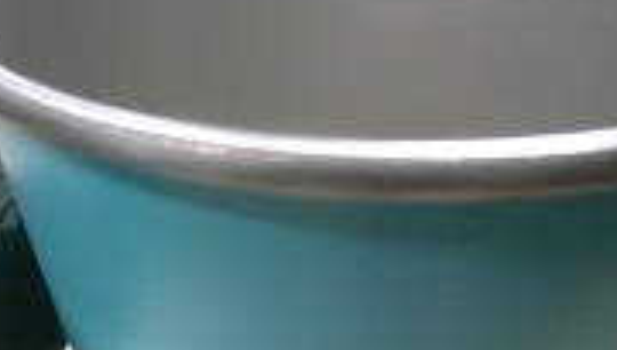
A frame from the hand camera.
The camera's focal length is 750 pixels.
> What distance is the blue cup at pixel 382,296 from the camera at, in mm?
Maybe 50 millimetres.
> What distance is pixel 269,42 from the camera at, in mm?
Maybe 123 millimetres.
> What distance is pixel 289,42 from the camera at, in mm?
Maybe 124 millimetres.
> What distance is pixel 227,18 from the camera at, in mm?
Maybe 117 millimetres.
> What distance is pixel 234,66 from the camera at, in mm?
Maybe 120 millimetres.
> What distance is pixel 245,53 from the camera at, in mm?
Maybe 121 millimetres.
